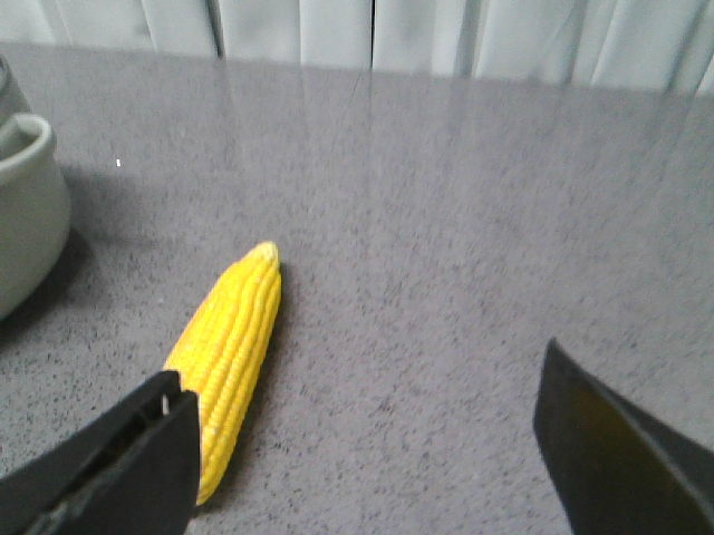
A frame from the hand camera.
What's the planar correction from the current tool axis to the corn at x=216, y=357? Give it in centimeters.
left: 7.7 cm, down: 8.3 cm
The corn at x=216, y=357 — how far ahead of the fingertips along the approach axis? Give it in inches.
6.1 in
